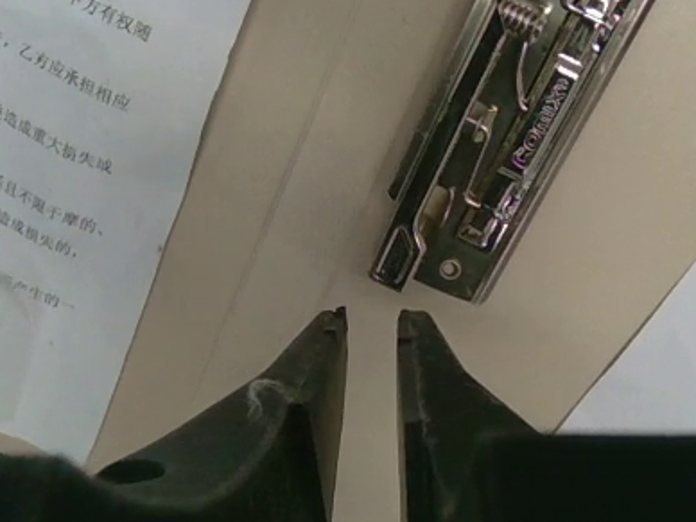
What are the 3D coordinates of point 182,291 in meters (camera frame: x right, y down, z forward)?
(-0.042, 0.008, 0.204)

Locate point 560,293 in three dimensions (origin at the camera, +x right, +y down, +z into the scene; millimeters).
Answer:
(52, 8, 187)

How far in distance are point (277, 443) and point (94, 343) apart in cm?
14.4

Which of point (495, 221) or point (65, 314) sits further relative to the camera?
point (65, 314)

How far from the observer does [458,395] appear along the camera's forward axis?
9.7cm

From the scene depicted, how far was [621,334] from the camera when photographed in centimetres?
18.8

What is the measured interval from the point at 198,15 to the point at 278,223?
52 mm

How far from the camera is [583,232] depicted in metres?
0.180

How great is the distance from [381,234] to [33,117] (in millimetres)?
88

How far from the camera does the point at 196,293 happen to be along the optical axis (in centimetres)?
20.3

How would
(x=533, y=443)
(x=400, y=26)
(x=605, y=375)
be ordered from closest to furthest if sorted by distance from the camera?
(x=533, y=443)
(x=400, y=26)
(x=605, y=375)

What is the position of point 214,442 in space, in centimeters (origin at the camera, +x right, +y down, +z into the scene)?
(-1.4, 1.9, 8.4)

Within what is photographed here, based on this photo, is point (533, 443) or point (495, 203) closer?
point (533, 443)

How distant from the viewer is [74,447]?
0.229 m

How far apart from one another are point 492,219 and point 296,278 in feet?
0.169

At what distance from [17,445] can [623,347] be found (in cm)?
17.1

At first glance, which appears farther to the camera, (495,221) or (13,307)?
(13,307)

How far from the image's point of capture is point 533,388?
0.198 meters

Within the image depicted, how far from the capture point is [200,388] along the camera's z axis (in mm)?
214

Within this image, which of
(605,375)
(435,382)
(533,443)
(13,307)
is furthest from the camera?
(13,307)

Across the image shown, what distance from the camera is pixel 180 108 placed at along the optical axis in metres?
0.183

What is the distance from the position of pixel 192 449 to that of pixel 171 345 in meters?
0.132

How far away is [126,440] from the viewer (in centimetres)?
22.5
